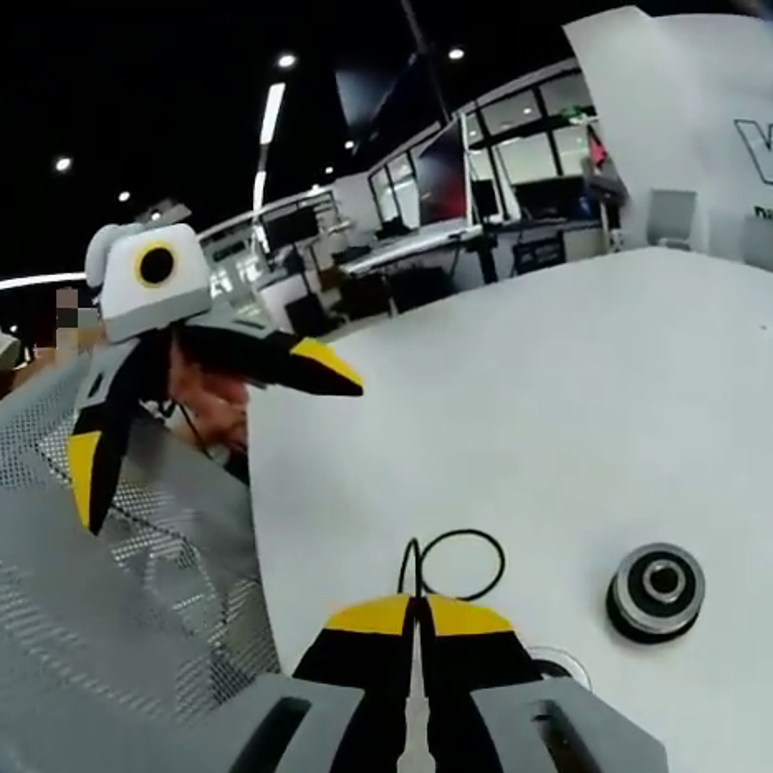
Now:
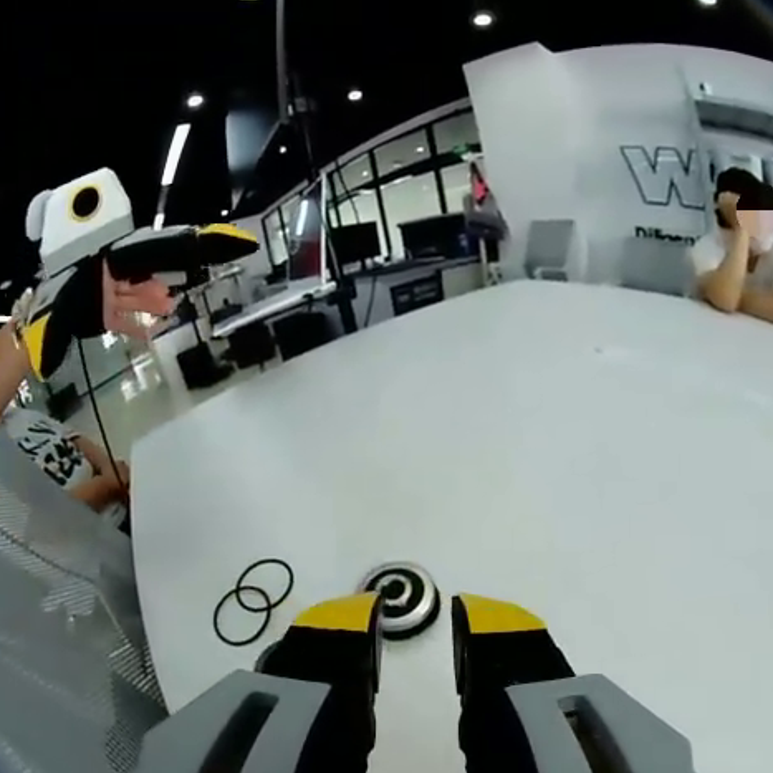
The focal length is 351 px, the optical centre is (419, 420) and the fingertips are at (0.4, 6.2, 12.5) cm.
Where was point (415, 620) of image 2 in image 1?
[683, 620]
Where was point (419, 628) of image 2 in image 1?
[684, 628]
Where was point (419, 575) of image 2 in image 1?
[688, 563]
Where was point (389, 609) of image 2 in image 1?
[653, 606]
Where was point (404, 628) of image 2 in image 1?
[671, 629]
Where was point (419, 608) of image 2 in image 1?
[691, 605]
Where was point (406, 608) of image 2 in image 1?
[677, 604]
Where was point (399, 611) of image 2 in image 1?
[667, 609]
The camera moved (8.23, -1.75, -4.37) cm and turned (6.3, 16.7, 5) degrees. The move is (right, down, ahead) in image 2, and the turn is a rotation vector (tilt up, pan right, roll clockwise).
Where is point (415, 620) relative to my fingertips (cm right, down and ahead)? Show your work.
In image 1: (683, 620)
Lens distortion: too large to triangulate
Depth ≈ 14.9 cm
Right of the camera ≈ -0.2 cm
Down from the camera ≈ 9.6 cm
Offset = (right, down, depth) − fingertips = (-0.2, 9.6, 14.9) − (0.4, 6.2, 12.5) = (-0.6, 3.4, 2.4) cm
Would closing now pinch that exact spot? no
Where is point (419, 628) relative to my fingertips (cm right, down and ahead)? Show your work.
In image 1: (684, 628)
Lens distortion: too large to triangulate
Depth ≈ 15.4 cm
Right of the camera ≈ 0.0 cm
Down from the camera ≈ 10.4 cm
Offset = (right, down, depth) − fingertips = (0.0, 10.4, 15.4) − (0.4, 6.2, 12.5) = (-0.4, 4.2, 2.9) cm
Would closing now pinch that exact spot? no
